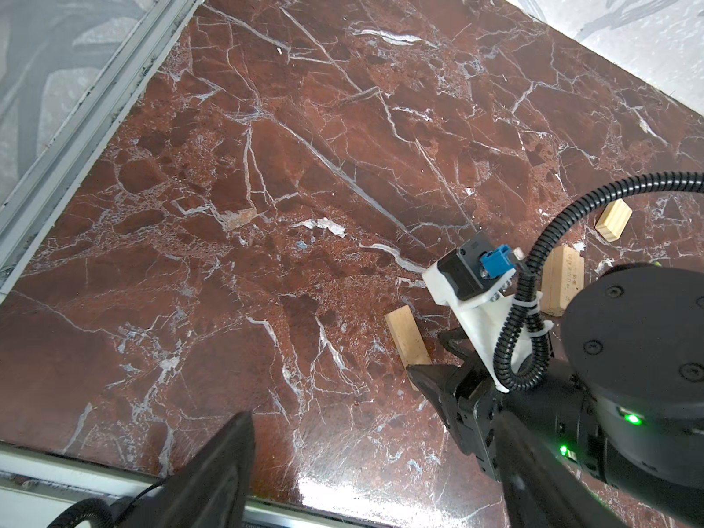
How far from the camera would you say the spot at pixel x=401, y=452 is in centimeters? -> 28.2
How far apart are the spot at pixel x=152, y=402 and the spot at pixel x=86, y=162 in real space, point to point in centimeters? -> 21.7
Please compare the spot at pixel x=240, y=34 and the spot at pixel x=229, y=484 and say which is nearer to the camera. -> spot at pixel x=229, y=484
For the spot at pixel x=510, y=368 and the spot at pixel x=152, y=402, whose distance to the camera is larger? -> spot at pixel x=152, y=402
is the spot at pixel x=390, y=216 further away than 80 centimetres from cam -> No
